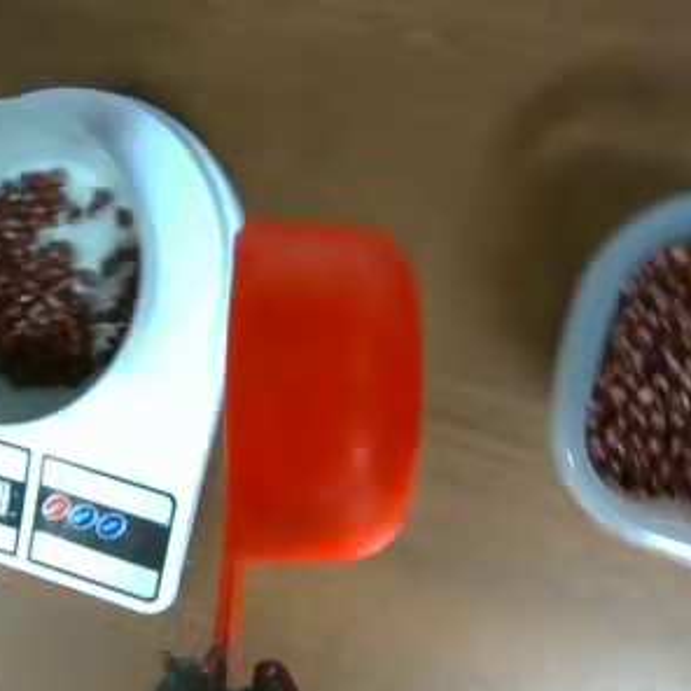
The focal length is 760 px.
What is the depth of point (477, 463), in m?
0.329
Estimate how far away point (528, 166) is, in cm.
31.5
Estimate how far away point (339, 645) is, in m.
0.350
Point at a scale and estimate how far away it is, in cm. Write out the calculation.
Position in the image: (54, 491)
Opposite edges: (12, 565), (65, 89)
Apparent size = √((65 - 12)² + (565 - 89)²) = 479 px
Actual size ≈ 21.9 cm
Distance = focal length × actual size / apparent size = 760 × 21.9 / 479 = 34.7 cm
